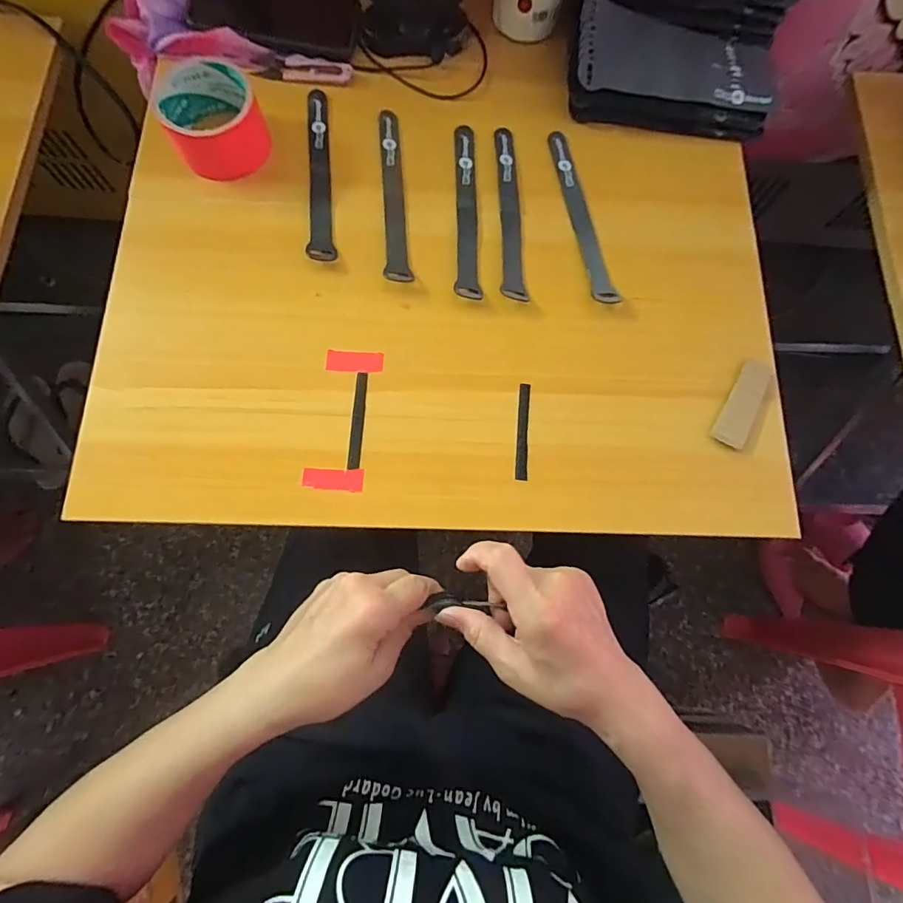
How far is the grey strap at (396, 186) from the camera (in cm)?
44.6
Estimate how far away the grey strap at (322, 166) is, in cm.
44.9
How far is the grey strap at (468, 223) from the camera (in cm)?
44.6
